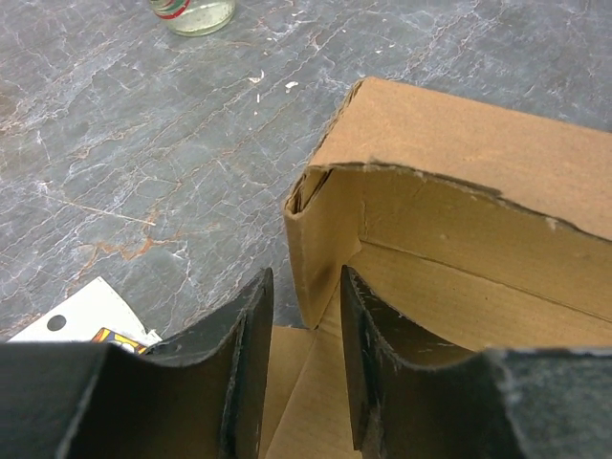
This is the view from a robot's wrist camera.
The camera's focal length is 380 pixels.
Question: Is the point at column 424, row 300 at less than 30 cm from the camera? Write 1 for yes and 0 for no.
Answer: 1

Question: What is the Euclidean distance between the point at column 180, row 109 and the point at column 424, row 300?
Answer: ~18.7 cm

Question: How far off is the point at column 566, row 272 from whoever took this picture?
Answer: ~14.3 cm

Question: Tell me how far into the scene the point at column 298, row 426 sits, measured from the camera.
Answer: ~14.7 cm

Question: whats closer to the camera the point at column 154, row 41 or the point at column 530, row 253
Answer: The point at column 530, row 253

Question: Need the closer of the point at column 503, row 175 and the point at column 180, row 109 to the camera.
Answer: The point at column 503, row 175

